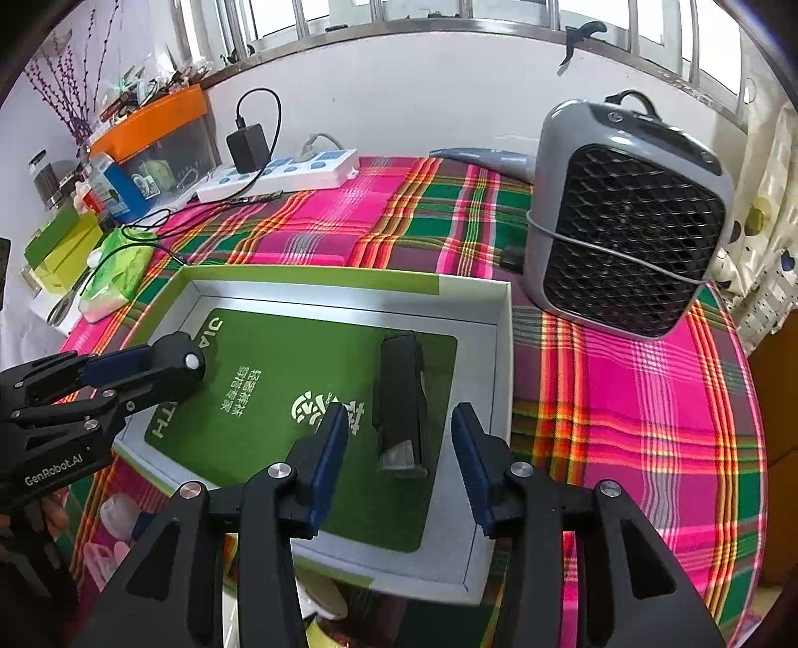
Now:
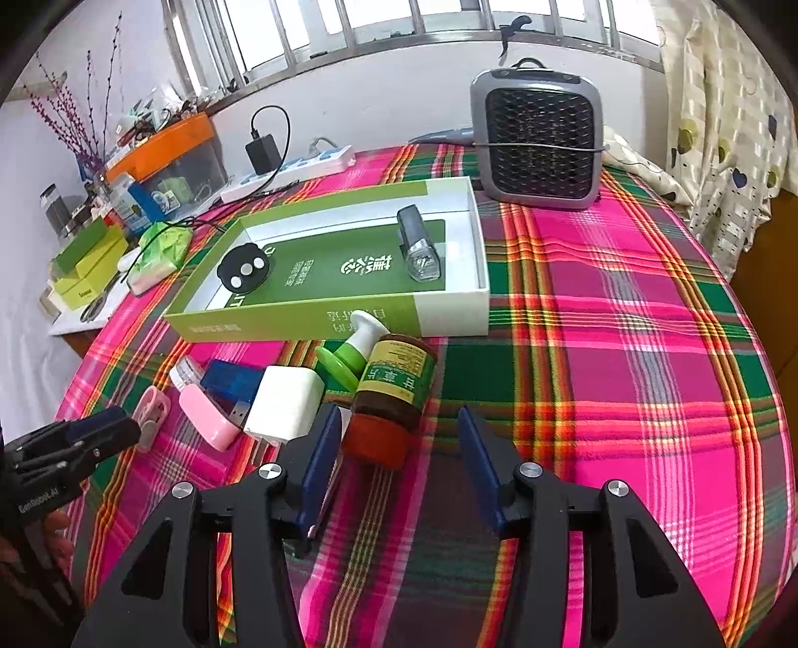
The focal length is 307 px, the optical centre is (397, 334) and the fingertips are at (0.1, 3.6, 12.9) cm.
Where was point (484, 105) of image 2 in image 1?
[566, 166]
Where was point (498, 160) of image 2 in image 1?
[561, 262]
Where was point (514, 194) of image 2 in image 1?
[569, 313]
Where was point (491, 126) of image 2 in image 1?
[568, 206]
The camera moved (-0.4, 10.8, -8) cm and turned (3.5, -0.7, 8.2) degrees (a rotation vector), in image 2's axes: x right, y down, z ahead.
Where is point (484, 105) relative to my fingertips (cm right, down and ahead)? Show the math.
Match in image 1: (566, 166)
Lens distortion: too large to triangulate
Estimated depth: about 19.2 cm
Right of the camera: about 7.1 cm
Down from the camera: about -18.8 cm
Offset = (right, down, depth) - fingertips = (7.1, -18.8, 19.2) - (0.1, 3.6, 12.9) = (7.0, -22.4, 6.3) cm
Between the fingers? no
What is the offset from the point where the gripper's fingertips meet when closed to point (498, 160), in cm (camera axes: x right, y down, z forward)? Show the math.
Match in image 1: (561, 262)
Lens distortion: too large to triangulate
Estimated depth: about 22.2 cm
Right of the camera: about 8.6 cm
Down from the camera: about -14.9 cm
Offset = (right, down, depth) - fingertips = (8.6, -14.9, 22.2) - (0.1, 3.6, 12.9) = (8.5, -18.5, 9.3) cm
Between the fingers? no
